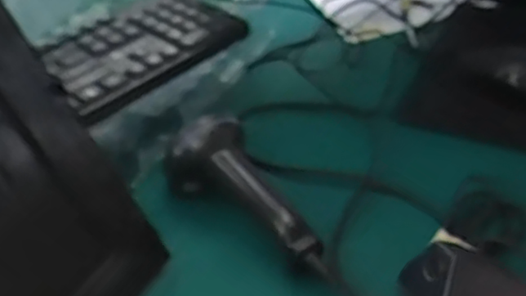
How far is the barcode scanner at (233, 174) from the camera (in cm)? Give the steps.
Opposite edges: (164, 162), (323, 249)
True size ~ 14.0 cm
Apparent size = sqrt((323 - 164)**2 + (249 - 162)**2) = 181 px
Focal length ~ 630 px
Depth = focal length * true size / apparent size = 630 * 14.0 / 181 = 48.7 cm
